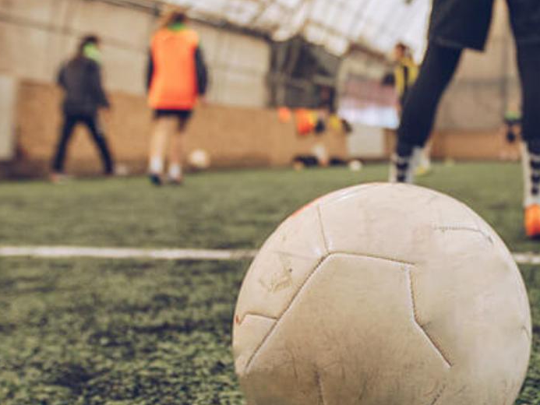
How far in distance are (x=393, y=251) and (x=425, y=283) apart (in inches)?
2.4

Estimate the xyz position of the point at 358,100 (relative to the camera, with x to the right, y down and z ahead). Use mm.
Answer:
(2809, -3226, 21642)

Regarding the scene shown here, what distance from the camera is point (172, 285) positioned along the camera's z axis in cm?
231

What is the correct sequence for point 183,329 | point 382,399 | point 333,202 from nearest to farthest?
point 382,399, point 333,202, point 183,329

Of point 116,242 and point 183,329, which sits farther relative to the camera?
point 116,242

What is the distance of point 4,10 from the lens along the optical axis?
1297 cm

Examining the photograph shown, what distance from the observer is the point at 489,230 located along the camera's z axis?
3.26 ft

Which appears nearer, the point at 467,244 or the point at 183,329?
the point at 467,244

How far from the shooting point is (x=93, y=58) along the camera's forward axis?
9143 mm

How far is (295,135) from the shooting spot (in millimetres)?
16442

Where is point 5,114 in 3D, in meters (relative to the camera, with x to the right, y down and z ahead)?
(-3.24, -1.23, 10.32)

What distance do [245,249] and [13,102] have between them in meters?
8.20

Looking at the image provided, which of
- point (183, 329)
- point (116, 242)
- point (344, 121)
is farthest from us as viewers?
point (344, 121)

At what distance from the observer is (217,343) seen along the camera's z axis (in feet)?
5.39

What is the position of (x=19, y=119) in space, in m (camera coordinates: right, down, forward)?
(-3.13, -1.18, 10.49)

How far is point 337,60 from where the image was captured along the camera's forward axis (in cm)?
1993

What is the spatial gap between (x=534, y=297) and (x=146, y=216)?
3.14 meters

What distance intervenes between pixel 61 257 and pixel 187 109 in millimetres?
4784

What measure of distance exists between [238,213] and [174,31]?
3.32 m

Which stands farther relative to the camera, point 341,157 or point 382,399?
point 341,157

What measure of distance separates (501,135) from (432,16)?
20.2 m

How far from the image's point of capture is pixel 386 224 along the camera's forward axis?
2.99 feet

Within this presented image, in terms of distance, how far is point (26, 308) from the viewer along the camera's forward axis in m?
2.16
